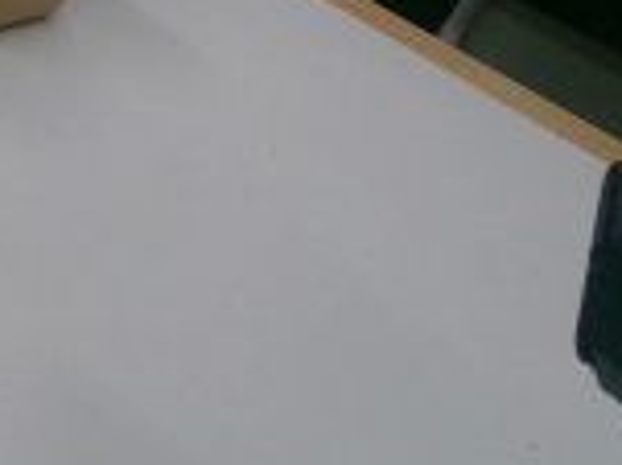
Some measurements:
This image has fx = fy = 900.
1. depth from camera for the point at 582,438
10.6 in
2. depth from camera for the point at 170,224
10.2 in
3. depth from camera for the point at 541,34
67.1 in
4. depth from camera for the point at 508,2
66.7 in
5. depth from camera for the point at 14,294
8.2 in
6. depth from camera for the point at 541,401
10.8 in
